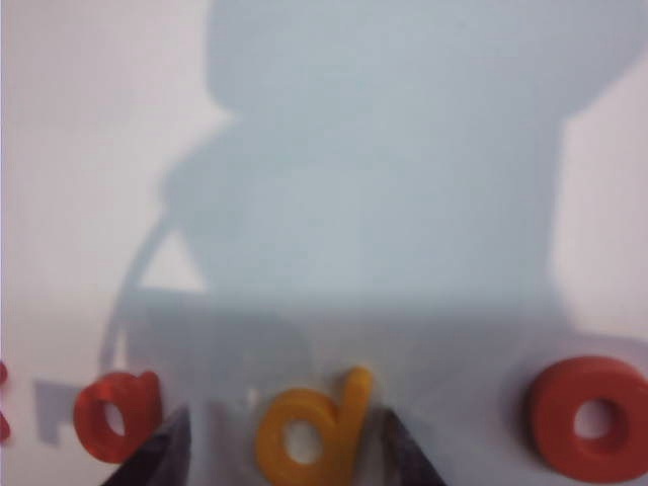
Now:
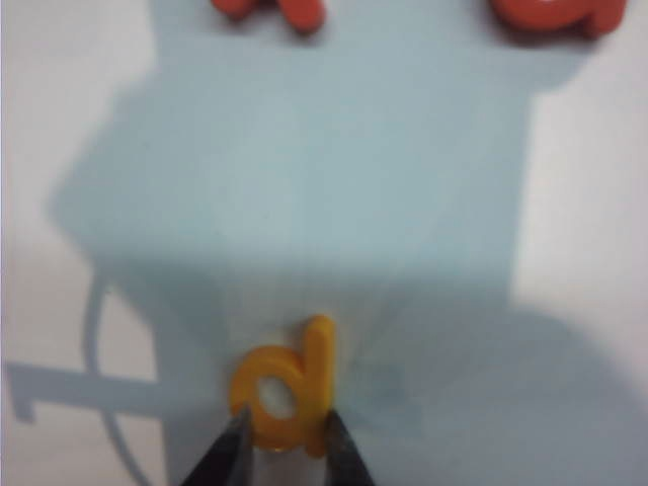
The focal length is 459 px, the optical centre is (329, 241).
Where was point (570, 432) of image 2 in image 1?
out of view
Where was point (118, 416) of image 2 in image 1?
out of view
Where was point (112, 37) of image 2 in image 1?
out of view
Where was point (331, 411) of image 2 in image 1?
on the gripper
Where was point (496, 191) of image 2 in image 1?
out of view
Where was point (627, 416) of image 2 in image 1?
out of view
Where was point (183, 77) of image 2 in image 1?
out of view
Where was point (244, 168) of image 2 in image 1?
out of view
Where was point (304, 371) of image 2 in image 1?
moved
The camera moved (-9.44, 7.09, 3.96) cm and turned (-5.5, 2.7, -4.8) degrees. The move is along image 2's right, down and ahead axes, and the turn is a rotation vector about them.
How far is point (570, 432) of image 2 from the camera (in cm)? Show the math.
In image 1: out of view, so can't triangulate
Estimated depth ≈ 9.6 cm
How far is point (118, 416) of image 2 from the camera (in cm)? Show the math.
In image 1: out of view, so can't triangulate
Estimated depth ≈ 11.4 cm
